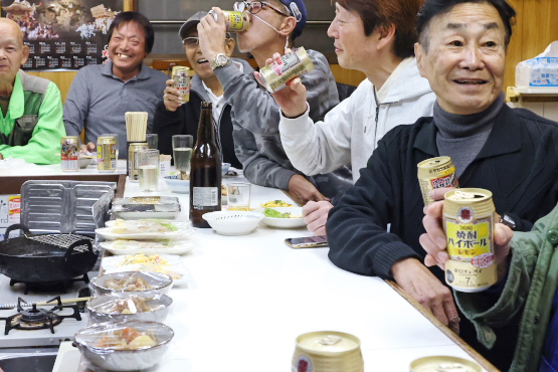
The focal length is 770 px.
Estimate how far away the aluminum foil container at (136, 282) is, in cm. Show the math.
Endpoints: (90, 284), (172, 281)
Real span ≈ 18.2 cm
Span in the image = √((172 - 90)² + (284 - 281)²) = 82 px
Distance = focal length × real span / span in the image = 770 × 18.2 / 82 = 170.9 cm
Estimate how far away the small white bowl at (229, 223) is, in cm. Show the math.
Endpoints: (202, 217), (264, 217)
Real span ≈ 19.1 cm
Span in the image = 264 - 202 = 62 px
Distance = focal length × real span / span in the image = 770 × 19.1 / 62 = 237.2 cm
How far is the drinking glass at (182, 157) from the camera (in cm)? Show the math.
Endpoints: (182, 134), (182, 180)
Real span ≈ 20.6 cm
Span in the image = 180 - 134 = 46 px
Distance = focal length × real span / span in the image = 770 × 20.6 / 46 = 344.8 cm
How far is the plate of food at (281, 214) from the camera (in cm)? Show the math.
Endpoints: (262, 220), (304, 220)
Real span ≈ 14.2 cm
Span in the image = 304 - 262 = 42 px
Distance = focal length × real span / span in the image = 770 × 14.2 / 42 = 260.3 cm
